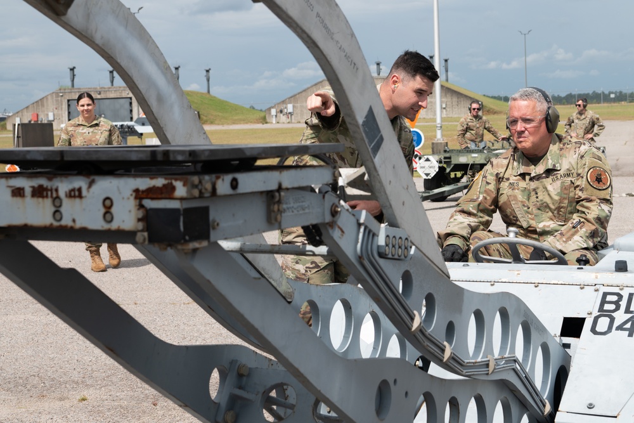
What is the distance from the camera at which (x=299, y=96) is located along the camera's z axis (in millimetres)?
70688

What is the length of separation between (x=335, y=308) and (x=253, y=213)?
182 cm

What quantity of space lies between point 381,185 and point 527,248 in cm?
270

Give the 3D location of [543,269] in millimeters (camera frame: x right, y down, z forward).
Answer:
(1090, 281, 4051)

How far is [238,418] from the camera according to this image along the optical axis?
3064mm

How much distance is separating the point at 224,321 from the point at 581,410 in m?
1.46

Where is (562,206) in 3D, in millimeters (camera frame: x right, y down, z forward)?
(1445, -30, 4941)

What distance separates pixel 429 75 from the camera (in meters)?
3.98

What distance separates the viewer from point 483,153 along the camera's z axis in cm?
1659

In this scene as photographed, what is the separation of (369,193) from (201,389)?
879 millimetres

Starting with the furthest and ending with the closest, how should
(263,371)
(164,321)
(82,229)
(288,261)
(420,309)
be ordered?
(164,321) > (288,261) > (263,371) > (420,309) > (82,229)

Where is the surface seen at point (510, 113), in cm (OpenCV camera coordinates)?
(113, -57, 490)

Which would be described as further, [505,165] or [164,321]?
[164,321]

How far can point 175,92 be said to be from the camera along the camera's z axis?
8.54 ft

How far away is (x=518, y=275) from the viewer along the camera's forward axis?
4090 millimetres

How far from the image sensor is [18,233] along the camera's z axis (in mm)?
2049

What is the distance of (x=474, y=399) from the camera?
3197mm

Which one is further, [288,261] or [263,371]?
[288,261]

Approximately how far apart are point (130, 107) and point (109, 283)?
1123 inches

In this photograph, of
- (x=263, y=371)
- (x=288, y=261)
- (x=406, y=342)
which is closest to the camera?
(x=263, y=371)

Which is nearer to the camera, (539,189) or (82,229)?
(82,229)

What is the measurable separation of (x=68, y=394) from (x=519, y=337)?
9.95 feet

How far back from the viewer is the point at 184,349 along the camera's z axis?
2.75 m
